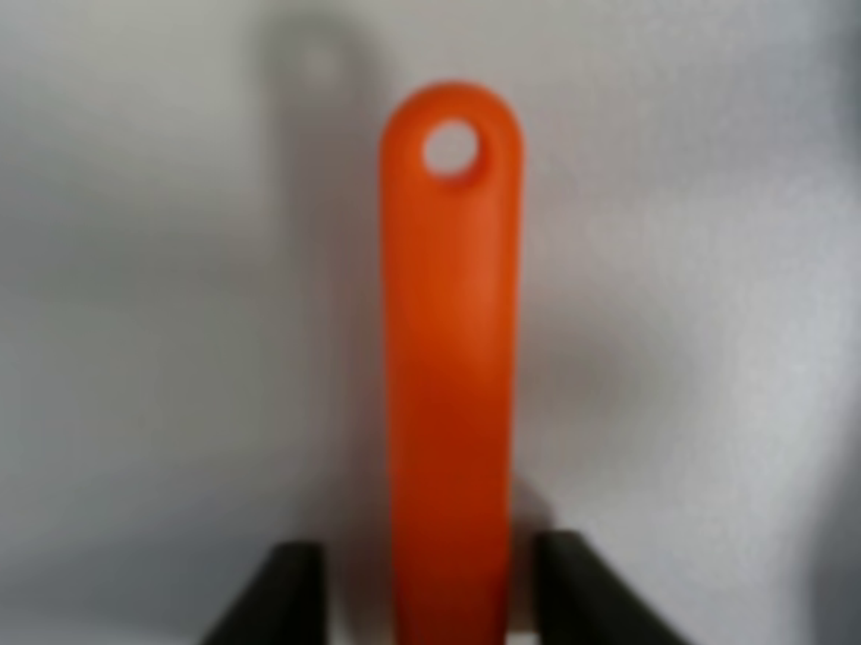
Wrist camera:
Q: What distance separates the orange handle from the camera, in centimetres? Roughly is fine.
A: 9
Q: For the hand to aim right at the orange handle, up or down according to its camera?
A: up
